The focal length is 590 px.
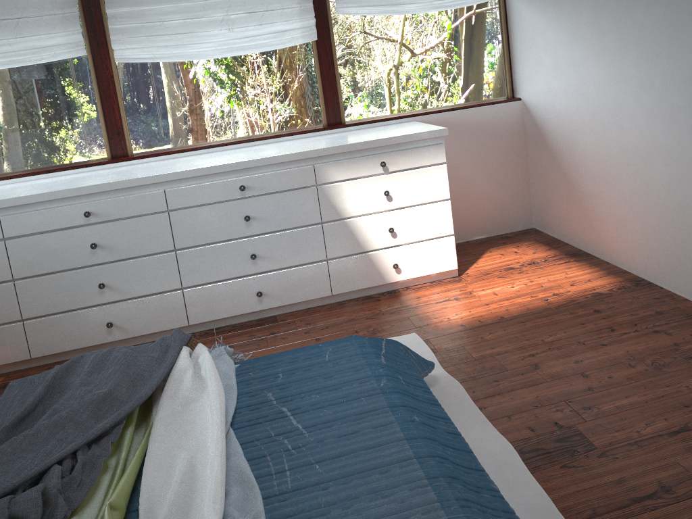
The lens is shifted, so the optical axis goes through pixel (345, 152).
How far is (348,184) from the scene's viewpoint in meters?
3.21

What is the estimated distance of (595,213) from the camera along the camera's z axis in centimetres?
341

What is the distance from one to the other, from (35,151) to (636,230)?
3424 millimetres

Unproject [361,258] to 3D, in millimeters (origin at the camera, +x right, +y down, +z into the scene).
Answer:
(88, 589, 3278)

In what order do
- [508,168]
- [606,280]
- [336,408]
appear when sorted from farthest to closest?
[508,168], [606,280], [336,408]

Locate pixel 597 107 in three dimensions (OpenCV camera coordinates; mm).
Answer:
(1381, -250, 3244)

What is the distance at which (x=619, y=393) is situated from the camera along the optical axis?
2.15 m

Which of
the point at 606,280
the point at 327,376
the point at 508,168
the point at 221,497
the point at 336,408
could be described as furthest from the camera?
the point at 508,168

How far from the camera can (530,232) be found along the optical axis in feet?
13.3

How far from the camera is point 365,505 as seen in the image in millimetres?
1363

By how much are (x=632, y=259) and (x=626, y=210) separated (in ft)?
0.87

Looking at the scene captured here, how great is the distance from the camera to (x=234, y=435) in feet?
5.50

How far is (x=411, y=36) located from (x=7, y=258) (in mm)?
2671

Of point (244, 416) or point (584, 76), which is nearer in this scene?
point (244, 416)

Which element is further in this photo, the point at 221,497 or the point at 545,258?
the point at 545,258

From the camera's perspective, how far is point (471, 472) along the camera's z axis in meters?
1.52

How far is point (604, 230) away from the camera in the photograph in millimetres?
3358

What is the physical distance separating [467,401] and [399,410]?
594 mm

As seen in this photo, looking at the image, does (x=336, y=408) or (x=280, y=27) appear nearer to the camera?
(x=336, y=408)

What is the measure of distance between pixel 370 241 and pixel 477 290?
638mm

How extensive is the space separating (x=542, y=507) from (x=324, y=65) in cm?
276

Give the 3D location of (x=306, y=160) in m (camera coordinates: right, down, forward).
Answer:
(-0.21, 0.04, 3.17)

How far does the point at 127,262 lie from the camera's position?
9.87 feet
